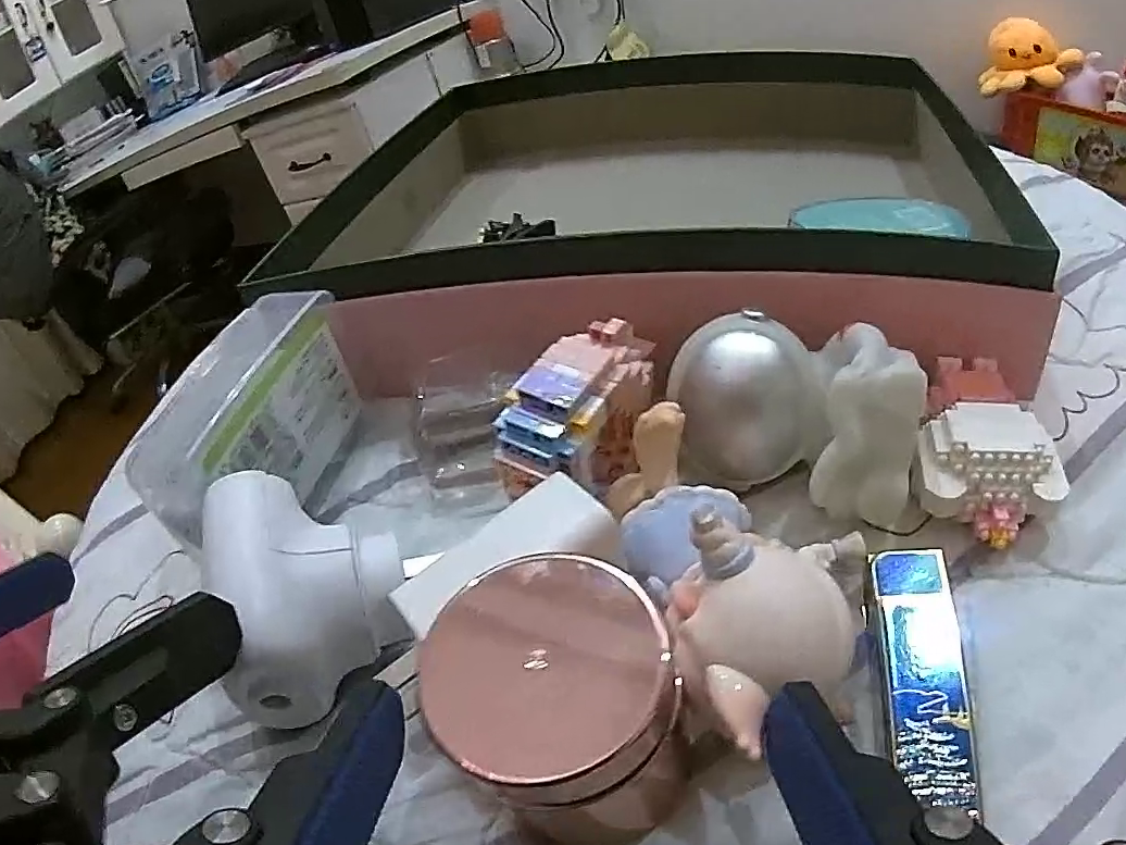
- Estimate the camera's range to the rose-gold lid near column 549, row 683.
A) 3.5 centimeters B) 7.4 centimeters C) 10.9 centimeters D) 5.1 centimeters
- C
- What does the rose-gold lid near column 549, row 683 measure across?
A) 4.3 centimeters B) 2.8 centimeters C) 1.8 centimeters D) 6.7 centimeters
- A
